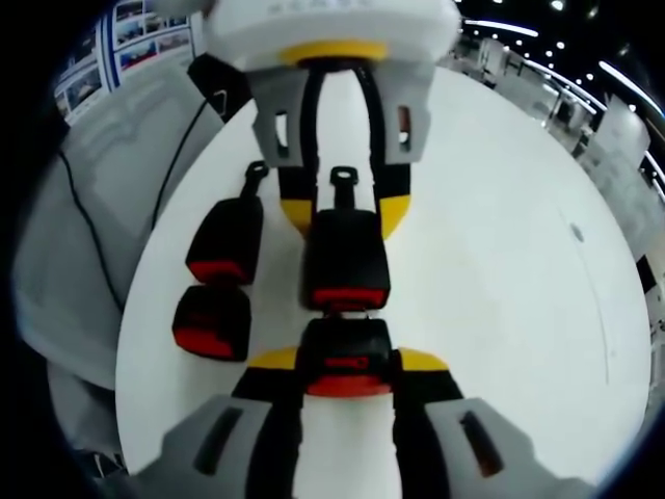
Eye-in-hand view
Does point x=376, y=165 sit beyond the 0.07 meters mark from the camera?
Yep.

I want to know how far point x=269, y=160 is from the camera. Tell me briefly.
0.113 meters or so.

Estimate depth: point x=347, y=191. Tell me briefly.
Around 0.196 meters.

distance from point x=376, y=165 to point x=202, y=123? Tell me briefly.
It's about 0.346 meters.

